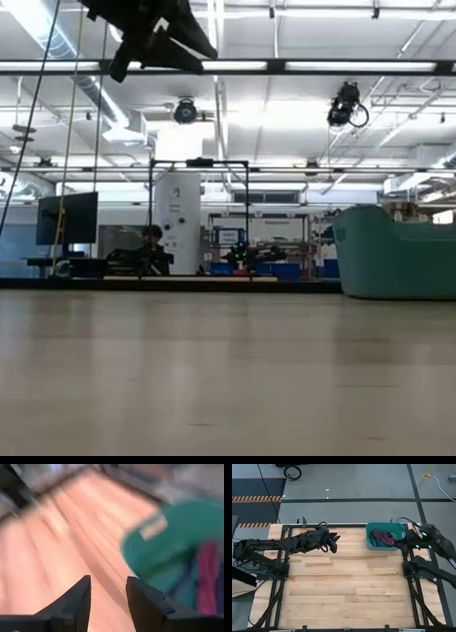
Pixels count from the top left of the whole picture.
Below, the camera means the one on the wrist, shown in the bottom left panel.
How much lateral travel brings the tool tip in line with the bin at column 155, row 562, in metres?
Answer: right 0.12
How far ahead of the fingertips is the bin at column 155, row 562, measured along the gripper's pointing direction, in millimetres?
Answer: 236
